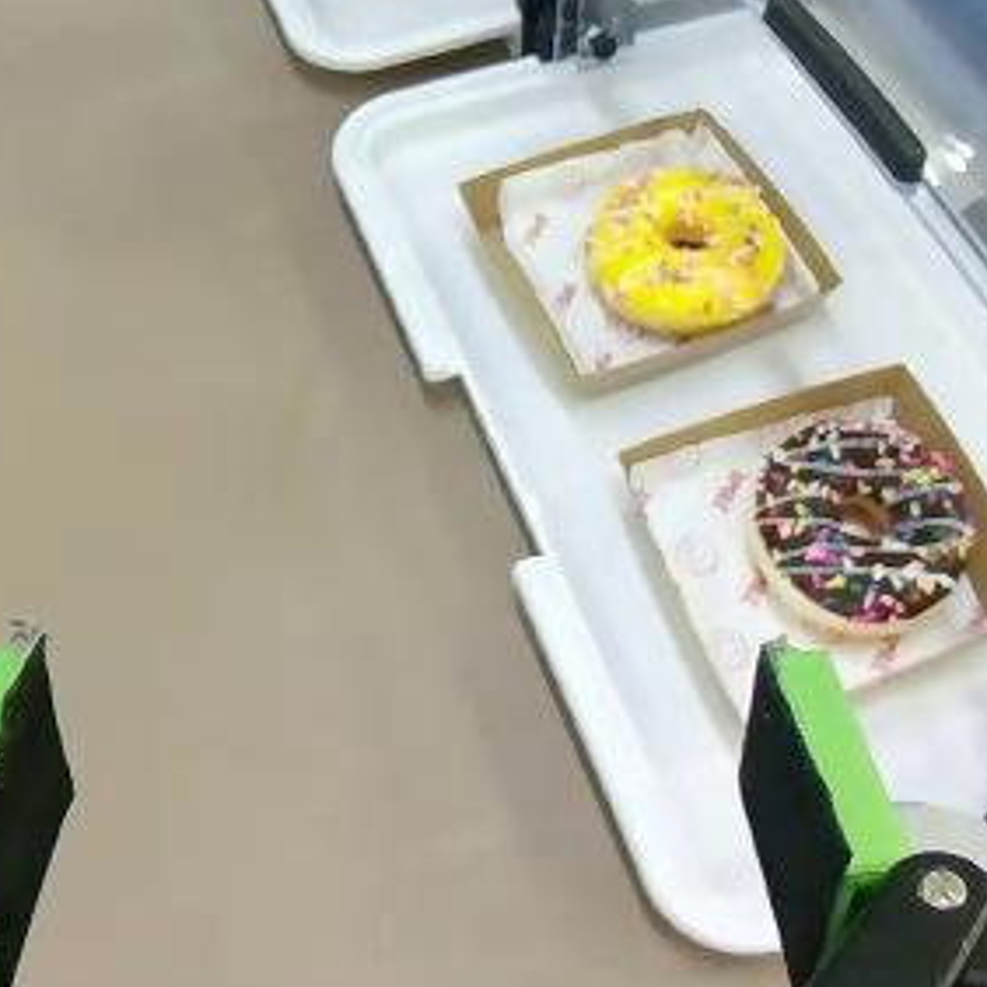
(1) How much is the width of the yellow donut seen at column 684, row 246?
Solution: 9.4 cm, roughly.
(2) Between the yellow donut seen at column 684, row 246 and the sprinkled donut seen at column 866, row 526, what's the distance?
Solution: About 17.2 cm apart.
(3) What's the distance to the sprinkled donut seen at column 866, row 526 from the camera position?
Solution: 47.8 cm, roughly.
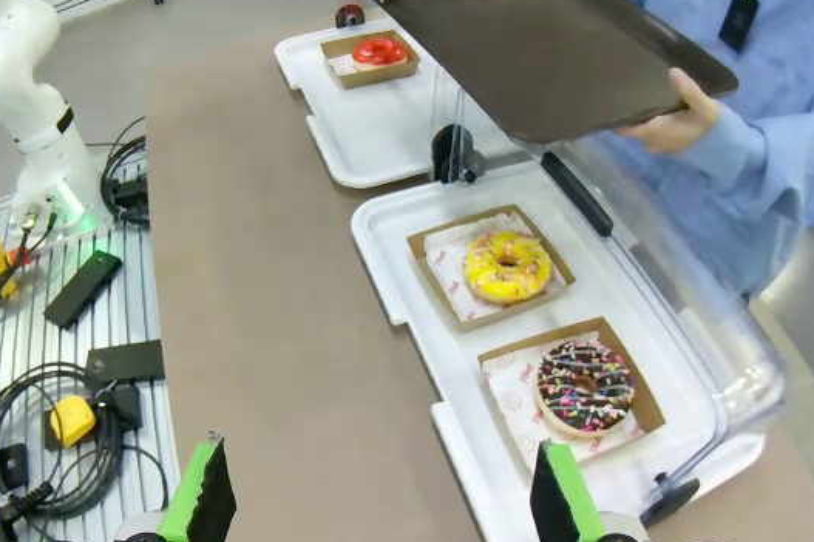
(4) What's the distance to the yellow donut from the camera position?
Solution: 59.4 cm, roughly.
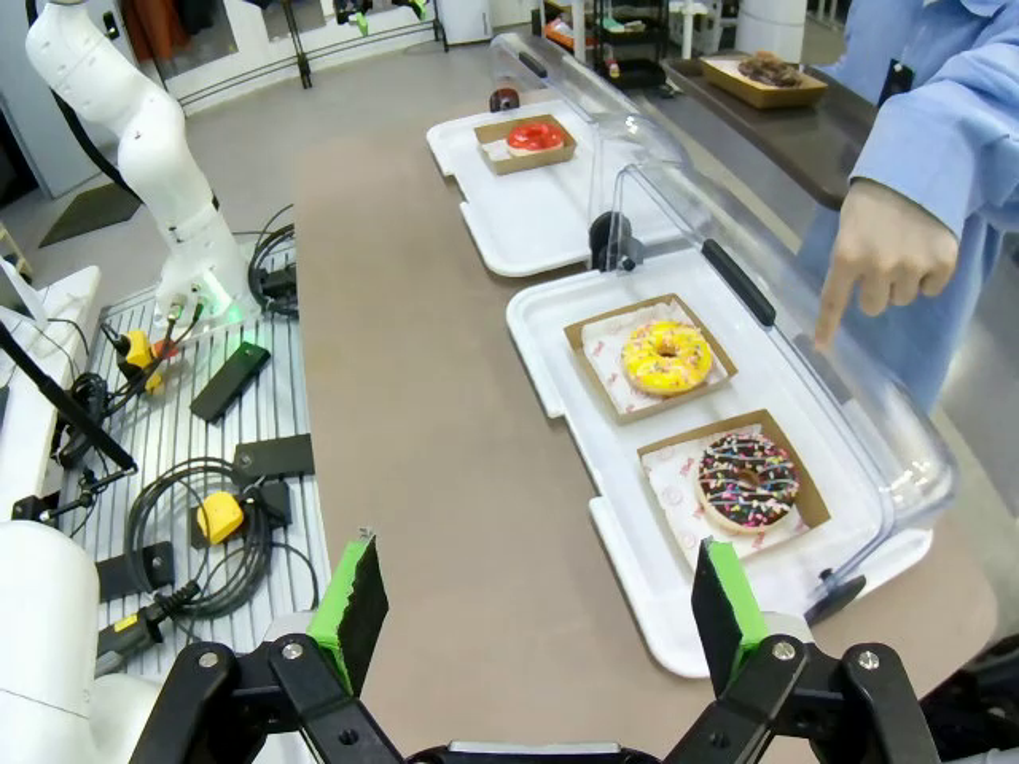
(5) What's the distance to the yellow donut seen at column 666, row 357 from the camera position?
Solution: 60.4 cm, roughly.
